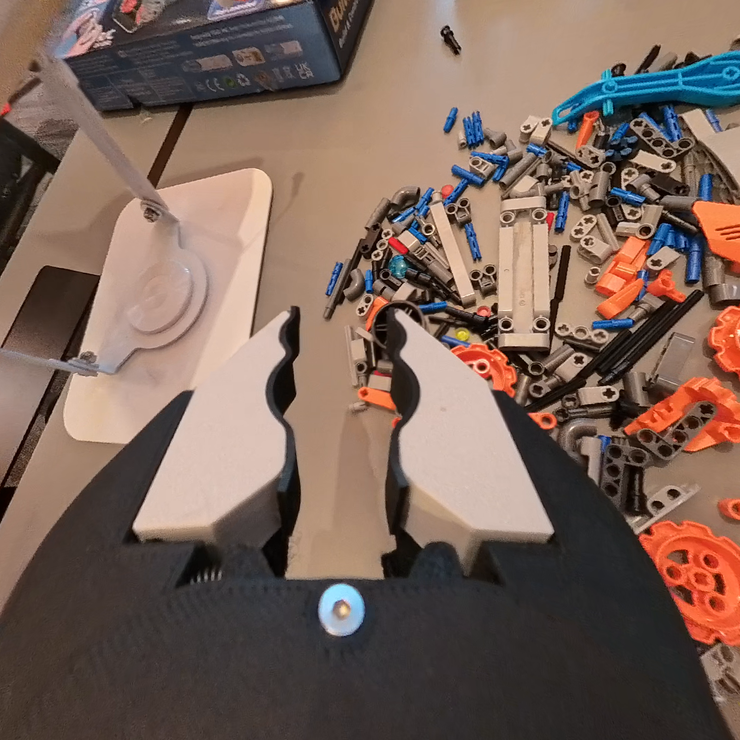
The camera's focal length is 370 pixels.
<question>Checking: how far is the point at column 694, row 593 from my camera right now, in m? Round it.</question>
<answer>Maybe 0.16 m.</answer>
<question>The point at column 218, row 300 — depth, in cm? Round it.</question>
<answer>It's about 27 cm away.</answer>
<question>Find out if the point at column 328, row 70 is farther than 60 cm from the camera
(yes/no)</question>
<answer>No</answer>
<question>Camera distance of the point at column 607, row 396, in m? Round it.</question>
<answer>Close to 0.19 m.</answer>
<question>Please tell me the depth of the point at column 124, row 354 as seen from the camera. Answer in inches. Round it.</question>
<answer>11 in.</answer>
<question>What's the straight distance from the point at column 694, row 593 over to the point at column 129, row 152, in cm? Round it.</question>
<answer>roughly 52 cm</answer>
